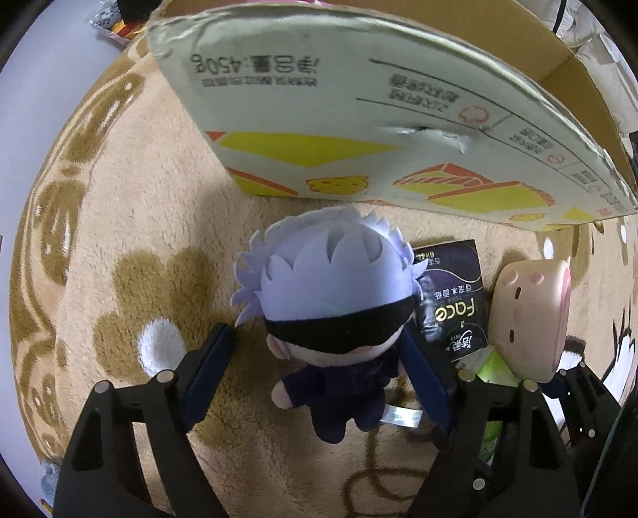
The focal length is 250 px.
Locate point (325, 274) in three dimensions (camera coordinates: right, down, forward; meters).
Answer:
(0.003, 0.005, 0.082)

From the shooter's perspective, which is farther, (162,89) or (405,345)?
(162,89)

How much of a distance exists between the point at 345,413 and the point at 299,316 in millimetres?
54

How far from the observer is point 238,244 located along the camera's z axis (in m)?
0.126

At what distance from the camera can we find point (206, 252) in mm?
124

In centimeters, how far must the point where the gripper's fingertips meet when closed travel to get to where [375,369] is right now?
4.6

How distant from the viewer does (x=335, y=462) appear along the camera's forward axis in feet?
0.371

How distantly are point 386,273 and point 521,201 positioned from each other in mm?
86

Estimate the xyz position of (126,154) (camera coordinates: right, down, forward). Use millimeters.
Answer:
(-137, -76, 127)

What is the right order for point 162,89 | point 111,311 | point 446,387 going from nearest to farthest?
point 446,387
point 111,311
point 162,89

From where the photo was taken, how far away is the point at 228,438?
0.107 meters

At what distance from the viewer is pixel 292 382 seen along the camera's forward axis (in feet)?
0.304

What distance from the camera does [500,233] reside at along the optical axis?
14.0 centimetres

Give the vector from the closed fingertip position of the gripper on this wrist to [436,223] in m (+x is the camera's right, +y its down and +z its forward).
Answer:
(0.074, -0.057, 0.006)

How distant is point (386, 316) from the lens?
85 mm

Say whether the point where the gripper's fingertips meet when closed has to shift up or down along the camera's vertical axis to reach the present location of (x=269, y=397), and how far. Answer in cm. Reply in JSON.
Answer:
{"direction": "down", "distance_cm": 3.8}

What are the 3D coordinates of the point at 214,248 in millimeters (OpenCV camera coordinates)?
(-54, -6, 125)

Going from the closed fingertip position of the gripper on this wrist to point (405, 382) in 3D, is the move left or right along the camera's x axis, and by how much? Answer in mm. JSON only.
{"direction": "right", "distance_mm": 53}

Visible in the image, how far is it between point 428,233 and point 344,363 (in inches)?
3.63

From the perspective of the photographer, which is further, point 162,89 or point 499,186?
point 162,89

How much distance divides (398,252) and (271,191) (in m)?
0.069

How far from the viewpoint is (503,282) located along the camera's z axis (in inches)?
4.84

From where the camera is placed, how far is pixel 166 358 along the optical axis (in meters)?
0.112

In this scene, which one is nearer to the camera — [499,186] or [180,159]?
[499,186]

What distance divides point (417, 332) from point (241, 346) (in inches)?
3.38

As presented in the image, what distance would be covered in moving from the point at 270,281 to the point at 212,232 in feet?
0.194

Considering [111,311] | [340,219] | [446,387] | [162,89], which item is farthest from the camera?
[162,89]
